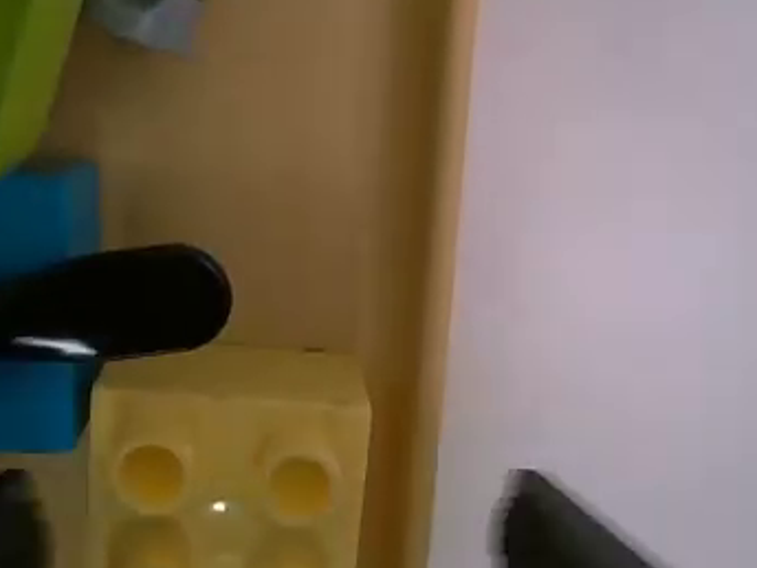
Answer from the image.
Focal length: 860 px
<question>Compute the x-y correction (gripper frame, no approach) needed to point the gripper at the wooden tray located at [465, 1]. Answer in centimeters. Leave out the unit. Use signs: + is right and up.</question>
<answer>2.5, 4.9</answer>
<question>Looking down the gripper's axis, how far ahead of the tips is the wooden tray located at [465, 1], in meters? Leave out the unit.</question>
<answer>0.037</answer>
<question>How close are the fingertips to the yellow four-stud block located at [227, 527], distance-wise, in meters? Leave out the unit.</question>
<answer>0.006</answer>
